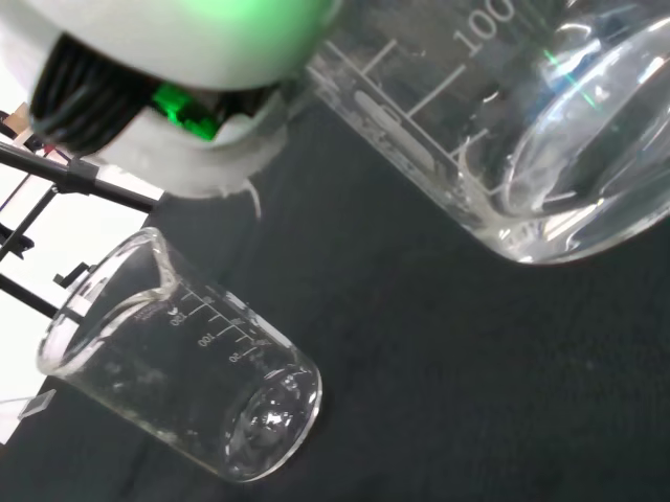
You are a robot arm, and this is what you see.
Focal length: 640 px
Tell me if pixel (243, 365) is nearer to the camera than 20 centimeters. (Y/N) N
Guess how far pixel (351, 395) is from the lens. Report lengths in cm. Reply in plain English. The distance between the lens and pixel (351, 395) is 26.4 centimeters.
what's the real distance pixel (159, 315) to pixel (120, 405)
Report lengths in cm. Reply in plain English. The distance from pixel (159, 315) to pixel (120, 405) is 3.9 centimeters.
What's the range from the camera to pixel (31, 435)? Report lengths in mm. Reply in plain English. Pixel (31, 435) appears at a camera distance of 478 millimeters.
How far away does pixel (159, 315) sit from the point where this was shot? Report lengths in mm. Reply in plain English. Seen from the camera, pixel (159, 315) lies at a depth of 233 millimeters.
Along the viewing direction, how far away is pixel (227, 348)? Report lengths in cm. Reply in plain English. From the viewpoint of this photo, pixel (227, 348) is 25.6 centimeters away.
